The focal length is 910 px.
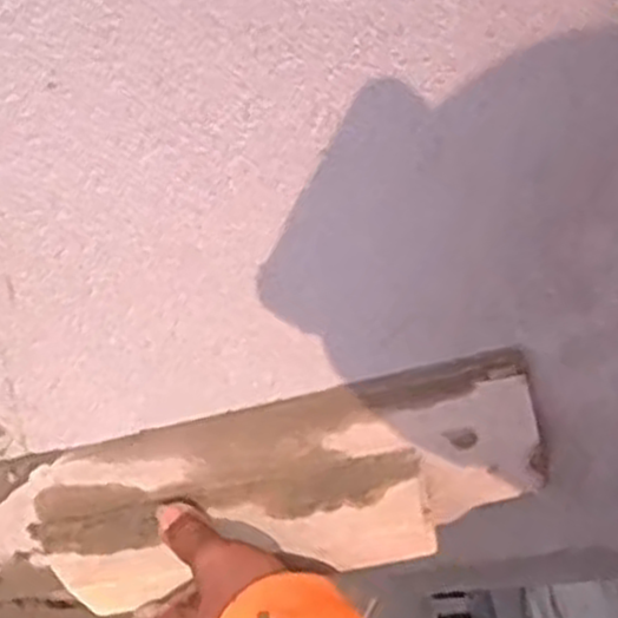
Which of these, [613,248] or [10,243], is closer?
[10,243]

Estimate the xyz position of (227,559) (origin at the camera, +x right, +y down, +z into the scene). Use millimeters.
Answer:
(-45, 138, 510)

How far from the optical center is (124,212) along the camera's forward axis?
1.306 ft

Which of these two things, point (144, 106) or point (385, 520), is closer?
point (144, 106)

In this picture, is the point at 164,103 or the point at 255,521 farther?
the point at 255,521

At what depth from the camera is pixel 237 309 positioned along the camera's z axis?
1.531 feet

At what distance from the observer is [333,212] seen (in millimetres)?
414

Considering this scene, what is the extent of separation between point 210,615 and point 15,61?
316mm

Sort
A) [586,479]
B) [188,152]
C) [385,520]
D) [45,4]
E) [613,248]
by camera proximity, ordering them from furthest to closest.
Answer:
[586,479] > [385,520] > [613,248] > [188,152] > [45,4]

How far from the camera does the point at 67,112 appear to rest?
13.73 inches

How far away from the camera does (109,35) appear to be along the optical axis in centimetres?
32.3

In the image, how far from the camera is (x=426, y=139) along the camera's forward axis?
0.381 m

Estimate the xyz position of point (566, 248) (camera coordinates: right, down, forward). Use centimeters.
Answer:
(12.7, -3.0, 45.4)

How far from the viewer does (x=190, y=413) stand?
54.4 cm

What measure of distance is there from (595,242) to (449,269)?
0.233ft

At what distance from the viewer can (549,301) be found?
1.598ft

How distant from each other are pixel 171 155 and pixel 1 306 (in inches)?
5.20

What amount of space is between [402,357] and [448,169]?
0.148 metres

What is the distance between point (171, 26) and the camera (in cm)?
32.3

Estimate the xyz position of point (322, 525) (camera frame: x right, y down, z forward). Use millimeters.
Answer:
(8, 126, 540)

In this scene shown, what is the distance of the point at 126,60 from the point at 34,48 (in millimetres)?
33

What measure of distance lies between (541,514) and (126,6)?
57.3 cm

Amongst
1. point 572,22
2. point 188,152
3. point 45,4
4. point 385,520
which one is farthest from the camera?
point 385,520
